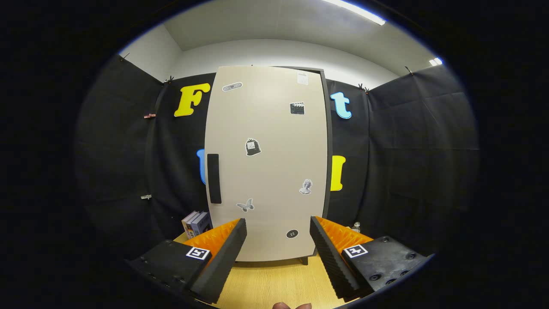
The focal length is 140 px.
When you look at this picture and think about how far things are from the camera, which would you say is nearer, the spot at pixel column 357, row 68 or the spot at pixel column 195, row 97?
spot at pixel column 195, row 97

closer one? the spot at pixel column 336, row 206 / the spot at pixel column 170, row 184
spot at pixel column 170, row 184

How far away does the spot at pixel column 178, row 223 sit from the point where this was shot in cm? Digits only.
81.8

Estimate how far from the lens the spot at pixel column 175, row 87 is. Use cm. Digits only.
76.8

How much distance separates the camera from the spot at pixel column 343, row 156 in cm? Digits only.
92.8

